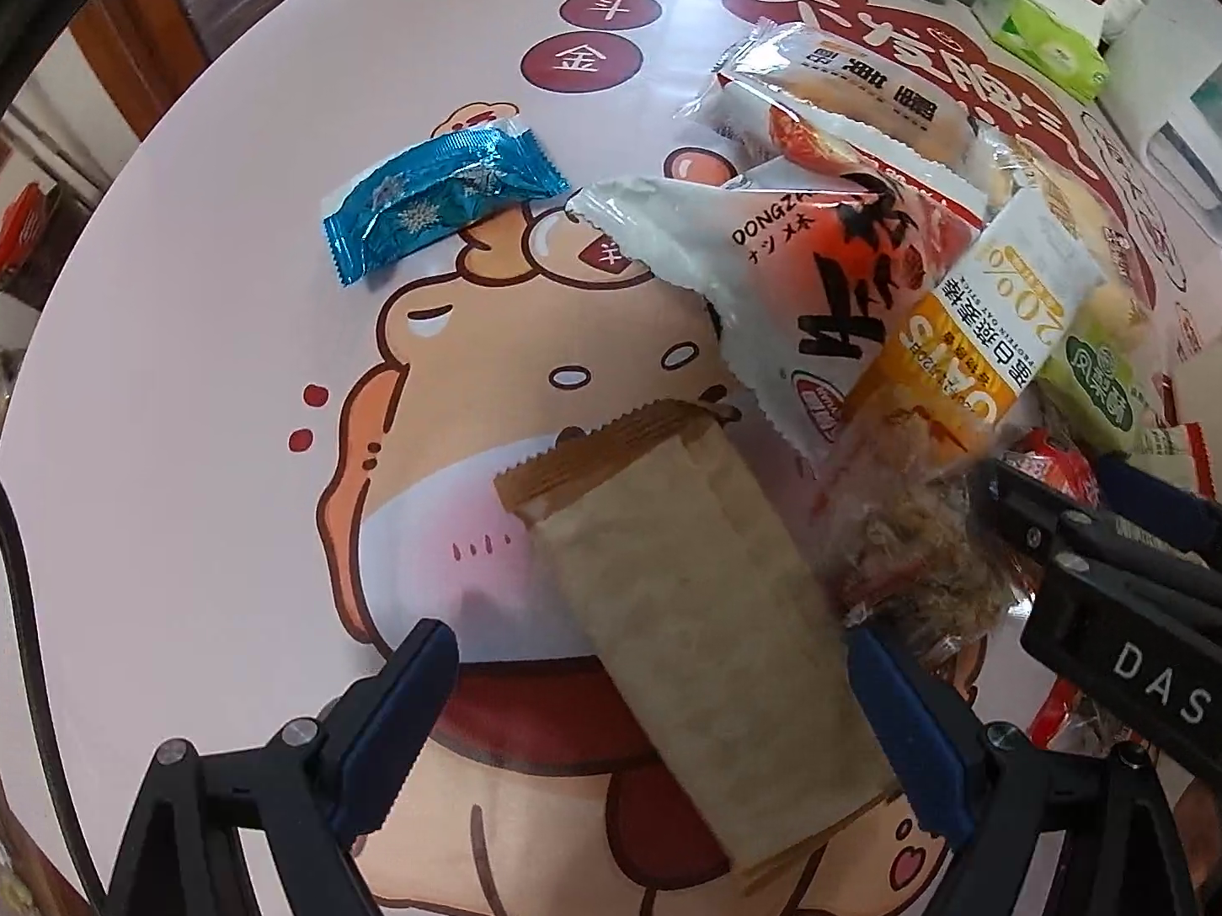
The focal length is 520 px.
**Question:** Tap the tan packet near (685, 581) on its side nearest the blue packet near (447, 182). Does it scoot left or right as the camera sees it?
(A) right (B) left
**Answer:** A

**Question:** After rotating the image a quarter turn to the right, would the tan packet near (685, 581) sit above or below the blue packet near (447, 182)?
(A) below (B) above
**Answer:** A

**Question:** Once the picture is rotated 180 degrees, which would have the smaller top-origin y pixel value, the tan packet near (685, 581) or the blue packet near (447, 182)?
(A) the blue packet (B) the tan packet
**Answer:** B

